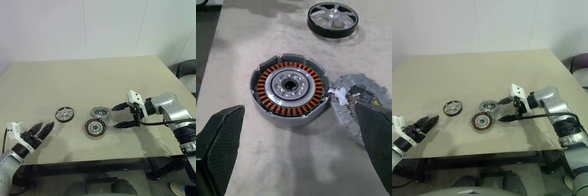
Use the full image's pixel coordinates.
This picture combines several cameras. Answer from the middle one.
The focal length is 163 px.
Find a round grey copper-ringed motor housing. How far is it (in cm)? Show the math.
Pixel: (288, 89)
Edge pixels: (255, 106), (326, 74)
Apparent span = sqrt((326 - 255)^2 + (106 - 74)^2) = 78 px
Physical span: about 9.3 cm
Distance from the camera = focal length * physical span / apparent span = 163 * 9.3 / 78 = 19.4 cm
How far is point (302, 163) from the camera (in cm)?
16.9
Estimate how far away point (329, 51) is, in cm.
25.9
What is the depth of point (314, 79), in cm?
20.4
